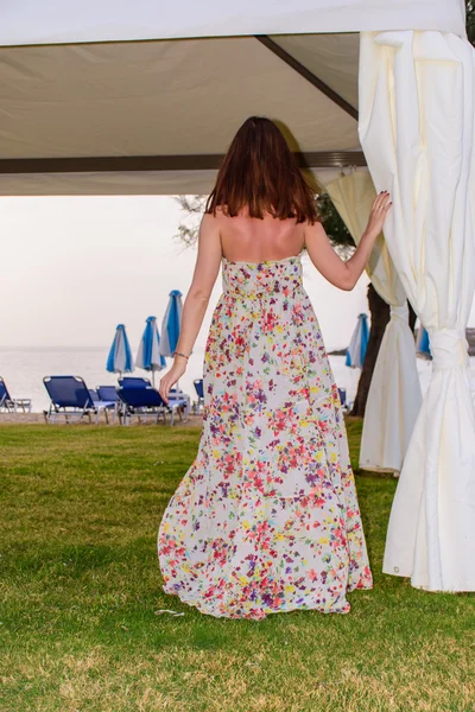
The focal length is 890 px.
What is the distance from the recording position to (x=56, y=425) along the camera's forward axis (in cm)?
1256

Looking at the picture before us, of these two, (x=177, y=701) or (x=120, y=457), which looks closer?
(x=177, y=701)

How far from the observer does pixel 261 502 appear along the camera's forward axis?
3041mm

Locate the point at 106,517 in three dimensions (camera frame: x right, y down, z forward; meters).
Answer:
(-0.75, 0.92, 5.06)

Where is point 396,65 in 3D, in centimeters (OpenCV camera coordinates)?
(54, -99, 302)

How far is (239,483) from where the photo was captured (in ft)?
10.2

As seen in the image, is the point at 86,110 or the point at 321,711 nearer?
the point at 321,711

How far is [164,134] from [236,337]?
296 centimetres

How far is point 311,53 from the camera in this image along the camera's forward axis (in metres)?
4.30

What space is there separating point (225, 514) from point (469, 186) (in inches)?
57.1

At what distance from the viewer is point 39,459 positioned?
781 centimetres

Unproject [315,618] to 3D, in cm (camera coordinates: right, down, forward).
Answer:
(26, 88, 297)

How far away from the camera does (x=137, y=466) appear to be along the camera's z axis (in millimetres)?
7453

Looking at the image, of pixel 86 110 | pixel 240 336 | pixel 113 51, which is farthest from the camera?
pixel 86 110

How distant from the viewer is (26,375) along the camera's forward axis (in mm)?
37781

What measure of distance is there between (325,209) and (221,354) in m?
8.70

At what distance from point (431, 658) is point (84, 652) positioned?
1.01 m

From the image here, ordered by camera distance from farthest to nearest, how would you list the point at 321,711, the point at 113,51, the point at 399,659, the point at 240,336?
1. the point at 113,51
2. the point at 240,336
3. the point at 399,659
4. the point at 321,711

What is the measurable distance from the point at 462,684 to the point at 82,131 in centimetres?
431

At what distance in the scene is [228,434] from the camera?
10.4 feet

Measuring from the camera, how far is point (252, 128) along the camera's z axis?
3.03m

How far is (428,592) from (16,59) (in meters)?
3.19

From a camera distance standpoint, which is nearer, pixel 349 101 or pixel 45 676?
pixel 45 676
